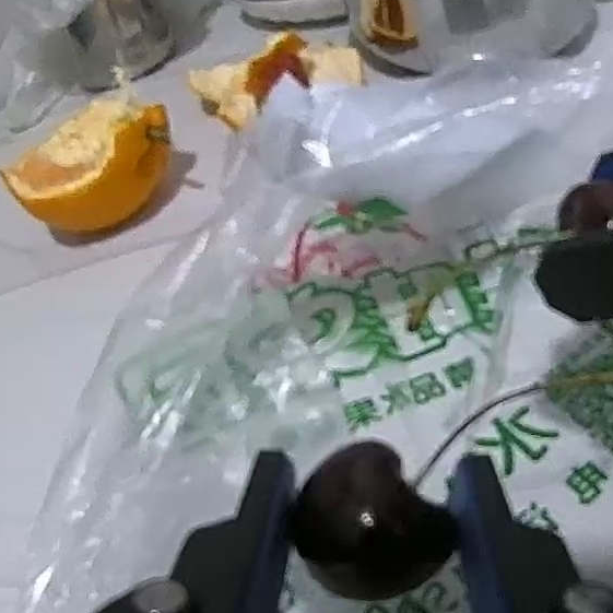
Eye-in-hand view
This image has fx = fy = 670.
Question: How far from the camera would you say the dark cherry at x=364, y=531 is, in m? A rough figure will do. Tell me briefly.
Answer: Seen from the camera, the dark cherry at x=364, y=531 lies at a depth of 0.11m.

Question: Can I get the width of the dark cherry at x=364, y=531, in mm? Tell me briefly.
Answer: From the image, the width of the dark cherry at x=364, y=531 is estimated at 27mm.

